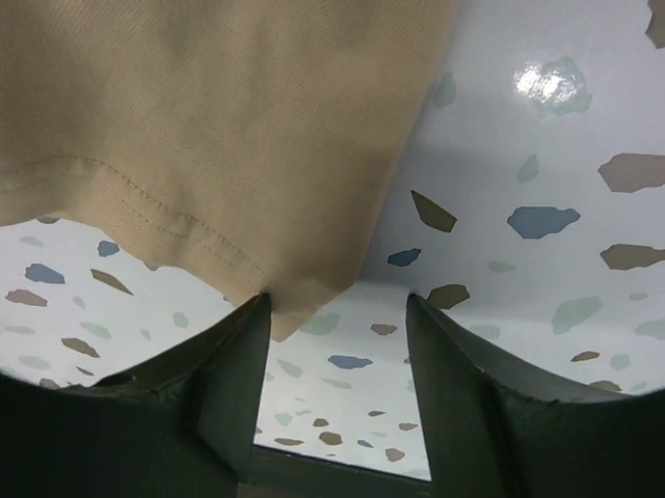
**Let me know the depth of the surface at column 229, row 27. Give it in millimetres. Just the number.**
88

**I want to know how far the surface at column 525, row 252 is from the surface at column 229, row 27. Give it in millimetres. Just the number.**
102

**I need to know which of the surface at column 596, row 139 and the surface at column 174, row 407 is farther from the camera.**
surface at column 596, row 139

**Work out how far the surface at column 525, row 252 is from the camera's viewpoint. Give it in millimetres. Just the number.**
126

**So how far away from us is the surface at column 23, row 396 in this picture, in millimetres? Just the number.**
39

